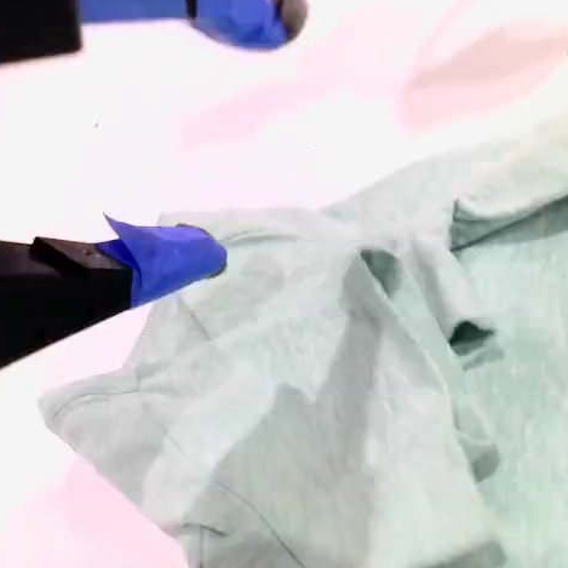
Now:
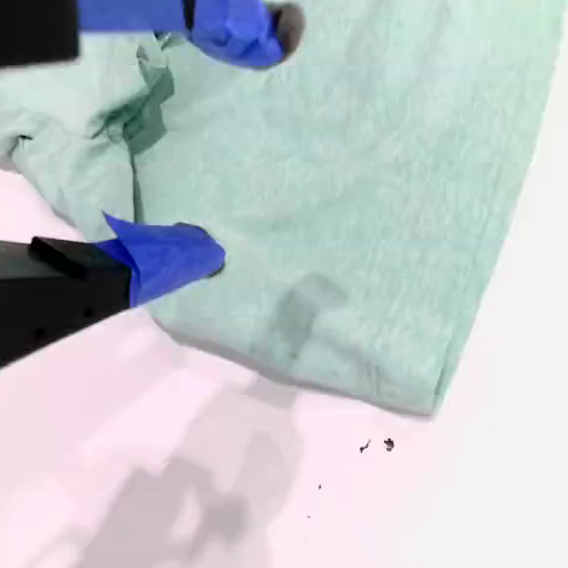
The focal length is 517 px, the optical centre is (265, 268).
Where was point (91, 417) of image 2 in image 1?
out of view
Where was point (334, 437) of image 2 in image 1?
out of view
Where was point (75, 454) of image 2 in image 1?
out of view
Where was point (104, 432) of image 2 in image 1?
out of view
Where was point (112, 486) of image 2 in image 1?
out of view
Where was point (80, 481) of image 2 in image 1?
out of view
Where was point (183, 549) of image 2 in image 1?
out of view
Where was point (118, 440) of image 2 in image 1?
out of view
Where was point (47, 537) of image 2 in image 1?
out of view
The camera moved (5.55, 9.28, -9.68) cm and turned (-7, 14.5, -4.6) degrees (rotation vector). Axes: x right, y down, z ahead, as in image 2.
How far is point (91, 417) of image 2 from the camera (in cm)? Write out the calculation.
In image 1: out of view, so can't triangulate
Depth ~ 18.8 cm
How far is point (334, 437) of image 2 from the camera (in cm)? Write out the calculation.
In image 1: out of view, so can't triangulate
Depth ~ 15.6 cm
